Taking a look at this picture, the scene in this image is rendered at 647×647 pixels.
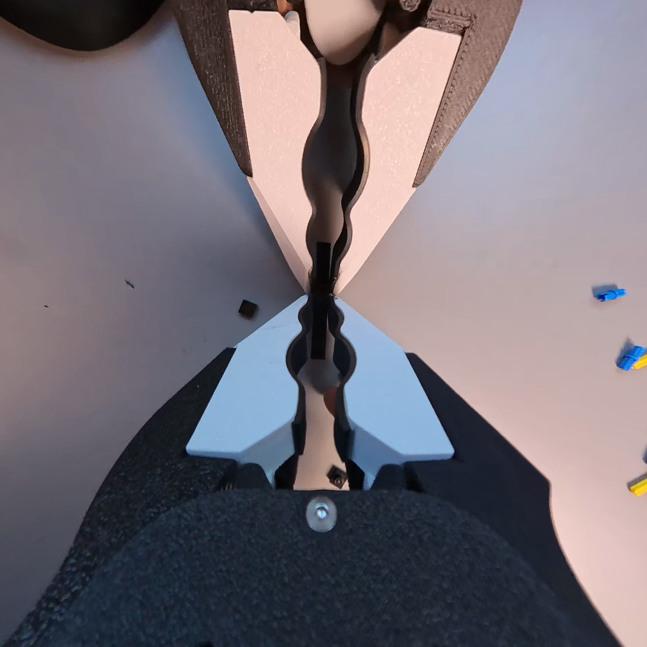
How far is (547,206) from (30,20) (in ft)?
0.96

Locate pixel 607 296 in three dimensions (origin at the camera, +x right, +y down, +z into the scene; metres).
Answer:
(0.164, -0.016, 0.157)

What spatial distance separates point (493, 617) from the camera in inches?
1.53

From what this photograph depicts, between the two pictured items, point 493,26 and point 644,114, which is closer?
point 493,26

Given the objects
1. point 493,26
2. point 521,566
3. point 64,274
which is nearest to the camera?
point 521,566

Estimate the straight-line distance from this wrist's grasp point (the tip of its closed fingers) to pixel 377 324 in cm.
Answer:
3.5

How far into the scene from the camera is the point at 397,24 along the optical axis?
82 mm

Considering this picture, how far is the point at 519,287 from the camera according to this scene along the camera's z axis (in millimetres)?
160

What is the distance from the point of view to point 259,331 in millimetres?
105

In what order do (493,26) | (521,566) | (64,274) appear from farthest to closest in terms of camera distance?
(64,274) → (493,26) → (521,566)

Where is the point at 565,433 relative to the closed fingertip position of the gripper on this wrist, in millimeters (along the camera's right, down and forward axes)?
(145, 81, 10)

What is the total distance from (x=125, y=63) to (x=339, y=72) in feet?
0.39

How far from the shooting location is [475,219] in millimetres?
159

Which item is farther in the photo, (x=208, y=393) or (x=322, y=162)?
(x=322, y=162)

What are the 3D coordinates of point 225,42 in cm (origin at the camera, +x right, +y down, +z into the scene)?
(-2.7, -7.8, 7.6)

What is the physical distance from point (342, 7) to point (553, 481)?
247 mm

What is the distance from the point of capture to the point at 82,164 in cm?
14.8

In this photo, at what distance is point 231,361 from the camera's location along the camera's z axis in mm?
90

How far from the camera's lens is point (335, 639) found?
0.121 feet

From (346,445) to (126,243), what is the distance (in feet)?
0.52

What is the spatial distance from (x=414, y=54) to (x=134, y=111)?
153 mm

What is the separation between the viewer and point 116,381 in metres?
0.15

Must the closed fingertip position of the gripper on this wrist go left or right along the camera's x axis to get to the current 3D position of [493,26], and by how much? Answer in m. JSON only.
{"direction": "right", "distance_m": 0.047}

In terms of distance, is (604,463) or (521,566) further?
(604,463)

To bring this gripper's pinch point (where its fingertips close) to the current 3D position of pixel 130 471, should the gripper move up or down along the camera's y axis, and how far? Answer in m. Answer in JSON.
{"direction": "down", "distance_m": 0.047}

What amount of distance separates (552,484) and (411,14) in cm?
23.3

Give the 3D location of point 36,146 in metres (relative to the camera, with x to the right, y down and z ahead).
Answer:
(-0.155, -0.096, 0.147)
